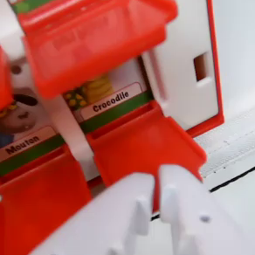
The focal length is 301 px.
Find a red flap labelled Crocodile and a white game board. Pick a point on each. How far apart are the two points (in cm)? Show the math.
Red flap labelled Crocodile: at (145, 146), depth ≈ 9.1 cm
White game board: at (179, 34), depth ≈ 8.2 cm
Offset in the image plane ≈ 3.2 cm
Depth offset = 9.1 - 8.2 = 0.9 cm
Distance = √(offset in the image plane² + depth offset²) = √(3.2² + 0.9²) = 3.3 cm
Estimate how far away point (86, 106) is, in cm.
9.6
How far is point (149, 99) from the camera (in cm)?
10.2
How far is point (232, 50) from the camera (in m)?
0.105
